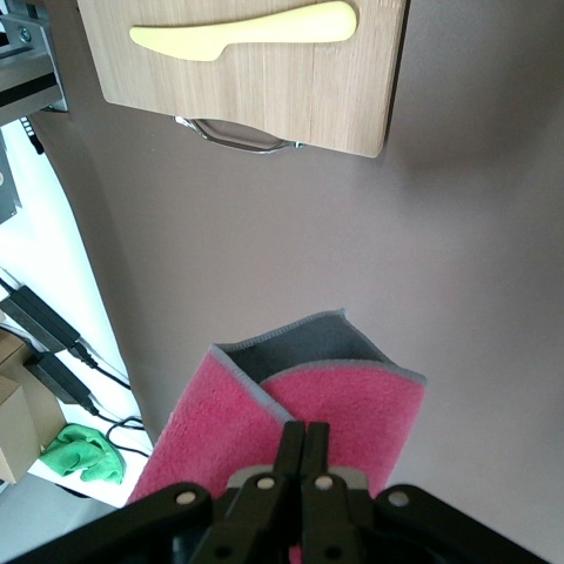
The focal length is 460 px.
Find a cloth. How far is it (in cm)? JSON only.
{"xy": [79, 447], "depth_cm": 91.6}
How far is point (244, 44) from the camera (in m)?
0.31
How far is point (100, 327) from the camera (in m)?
0.63
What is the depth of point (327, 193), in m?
0.39
